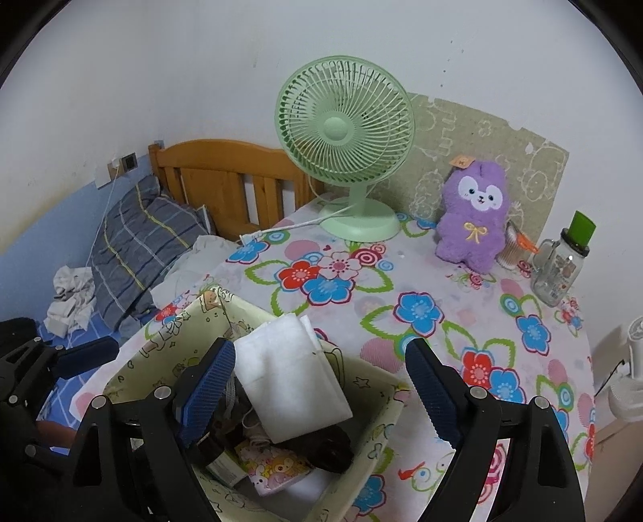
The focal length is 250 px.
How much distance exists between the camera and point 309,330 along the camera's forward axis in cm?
17.3

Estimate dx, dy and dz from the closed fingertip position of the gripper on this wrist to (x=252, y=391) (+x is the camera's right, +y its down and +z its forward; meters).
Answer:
(-0.051, 0.050, 0.035)

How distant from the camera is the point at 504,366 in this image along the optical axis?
0.823 ft

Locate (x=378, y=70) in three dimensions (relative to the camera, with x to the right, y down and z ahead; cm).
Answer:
(7.8, -27.0, 23.7)

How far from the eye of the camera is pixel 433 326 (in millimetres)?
311

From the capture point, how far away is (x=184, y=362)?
0.205 meters

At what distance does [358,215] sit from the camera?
0.491 m

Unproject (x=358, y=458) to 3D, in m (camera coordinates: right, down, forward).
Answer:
(0.025, 0.118, 0.126)

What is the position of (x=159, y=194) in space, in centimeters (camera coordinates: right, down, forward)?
(-75.6, -38.2, 94.6)

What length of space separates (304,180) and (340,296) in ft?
1.245

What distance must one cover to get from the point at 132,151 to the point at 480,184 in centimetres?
140.2

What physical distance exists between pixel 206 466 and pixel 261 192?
722 mm

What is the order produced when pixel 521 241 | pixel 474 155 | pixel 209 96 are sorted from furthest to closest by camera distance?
pixel 209 96 → pixel 474 155 → pixel 521 241

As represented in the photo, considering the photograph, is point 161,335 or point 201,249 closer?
point 161,335

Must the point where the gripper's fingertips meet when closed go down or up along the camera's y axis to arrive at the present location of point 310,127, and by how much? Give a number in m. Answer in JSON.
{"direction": "up", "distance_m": 0.252}

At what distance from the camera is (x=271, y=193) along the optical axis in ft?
2.312

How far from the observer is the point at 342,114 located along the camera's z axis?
28.4cm

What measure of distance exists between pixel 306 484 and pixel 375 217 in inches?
18.22

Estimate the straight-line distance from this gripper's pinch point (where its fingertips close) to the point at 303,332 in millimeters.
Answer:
42

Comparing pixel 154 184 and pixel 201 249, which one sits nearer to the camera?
pixel 201 249

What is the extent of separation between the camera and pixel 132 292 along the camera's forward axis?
2.140 ft

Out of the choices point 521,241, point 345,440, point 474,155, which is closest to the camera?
point 345,440

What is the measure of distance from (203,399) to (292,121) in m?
0.380

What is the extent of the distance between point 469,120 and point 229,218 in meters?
0.836

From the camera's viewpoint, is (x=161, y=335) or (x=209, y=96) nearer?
(x=161, y=335)

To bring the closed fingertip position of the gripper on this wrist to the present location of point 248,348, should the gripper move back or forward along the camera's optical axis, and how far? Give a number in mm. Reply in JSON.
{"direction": "forward", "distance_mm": 43}

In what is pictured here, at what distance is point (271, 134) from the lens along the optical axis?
61.3 centimetres
